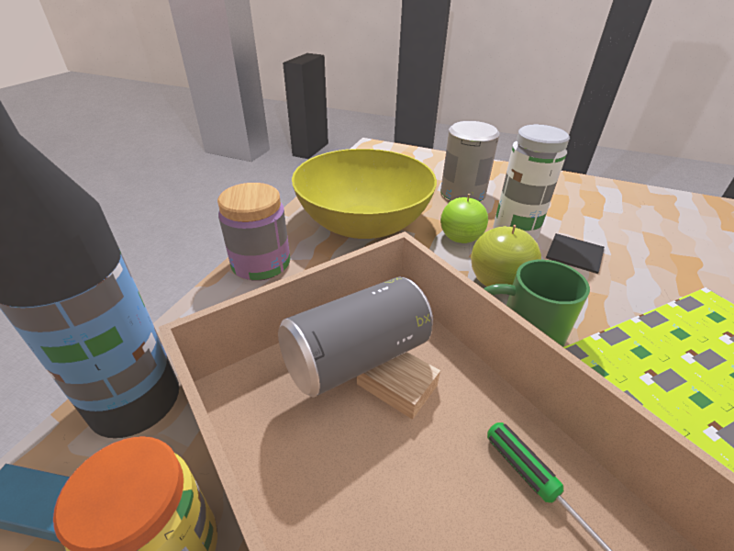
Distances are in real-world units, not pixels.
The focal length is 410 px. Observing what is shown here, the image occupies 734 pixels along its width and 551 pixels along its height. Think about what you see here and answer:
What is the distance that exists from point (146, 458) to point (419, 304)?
0.222 meters

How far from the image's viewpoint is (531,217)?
0.539 meters

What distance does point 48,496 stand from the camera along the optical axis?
28.6cm

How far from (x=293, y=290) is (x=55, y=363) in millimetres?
187

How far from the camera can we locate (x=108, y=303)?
0.276m

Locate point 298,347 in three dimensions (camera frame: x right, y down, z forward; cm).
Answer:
(-5.1, 5.4, 30.7)

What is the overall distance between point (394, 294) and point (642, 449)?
21.1 cm

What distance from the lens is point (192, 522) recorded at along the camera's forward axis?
0.238m

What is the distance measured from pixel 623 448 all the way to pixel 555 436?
53mm

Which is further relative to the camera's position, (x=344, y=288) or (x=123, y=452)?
(x=344, y=288)

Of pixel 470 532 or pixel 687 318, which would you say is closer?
pixel 470 532

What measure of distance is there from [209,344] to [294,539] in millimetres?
173

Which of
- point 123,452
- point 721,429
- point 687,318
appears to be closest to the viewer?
point 123,452

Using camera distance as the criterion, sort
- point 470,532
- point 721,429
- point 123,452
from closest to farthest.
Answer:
point 123,452 < point 470,532 < point 721,429

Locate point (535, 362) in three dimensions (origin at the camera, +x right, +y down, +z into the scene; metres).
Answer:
(0.143, 0.073, 0.348)

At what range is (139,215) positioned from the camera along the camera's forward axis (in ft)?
6.982

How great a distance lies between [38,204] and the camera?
228 mm

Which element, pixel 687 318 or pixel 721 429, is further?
pixel 687 318

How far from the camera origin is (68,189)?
0.802 ft

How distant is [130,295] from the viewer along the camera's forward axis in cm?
29.6

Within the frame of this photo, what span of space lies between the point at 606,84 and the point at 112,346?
5.851ft

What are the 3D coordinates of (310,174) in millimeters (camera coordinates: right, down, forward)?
(-84, -151, 611)

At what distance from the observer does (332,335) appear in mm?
312
